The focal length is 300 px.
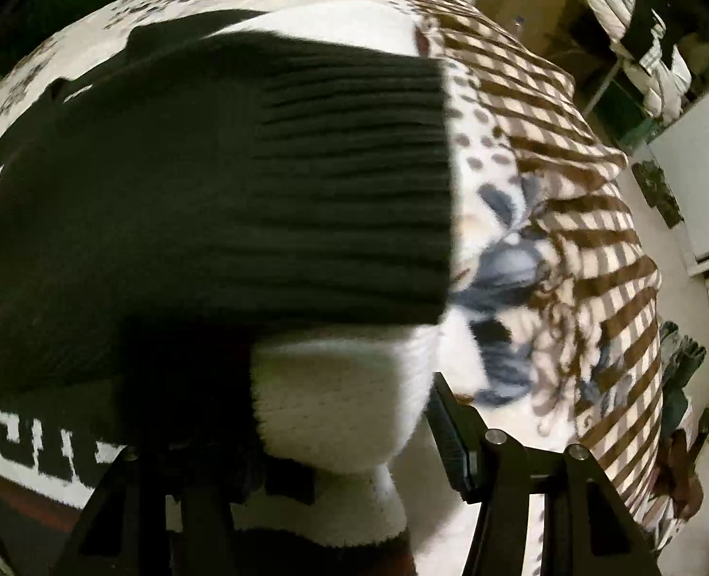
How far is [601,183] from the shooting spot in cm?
16.8

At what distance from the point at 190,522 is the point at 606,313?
0.217 m

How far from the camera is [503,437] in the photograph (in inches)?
2.85

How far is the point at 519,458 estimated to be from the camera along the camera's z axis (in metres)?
0.063

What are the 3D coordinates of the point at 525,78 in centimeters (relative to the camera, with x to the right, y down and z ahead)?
(16.0, -20.1, 19.9)

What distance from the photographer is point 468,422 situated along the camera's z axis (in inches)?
3.19

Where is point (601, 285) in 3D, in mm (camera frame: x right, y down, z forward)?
(155, -4, 142)

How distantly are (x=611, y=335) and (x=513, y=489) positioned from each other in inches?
5.83

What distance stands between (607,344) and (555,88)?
26.3 cm

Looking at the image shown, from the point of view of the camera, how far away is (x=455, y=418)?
83 millimetres

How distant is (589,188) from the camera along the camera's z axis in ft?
0.532

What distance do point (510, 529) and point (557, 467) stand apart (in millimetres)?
32

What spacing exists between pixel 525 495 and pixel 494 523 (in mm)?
13

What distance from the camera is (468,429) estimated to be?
0.255ft

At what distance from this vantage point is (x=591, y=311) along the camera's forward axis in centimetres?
13.8

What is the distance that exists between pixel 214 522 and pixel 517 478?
70 millimetres

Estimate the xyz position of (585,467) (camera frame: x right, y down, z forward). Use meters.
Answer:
(0.064, 0.049, 0.054)

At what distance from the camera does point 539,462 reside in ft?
0.206
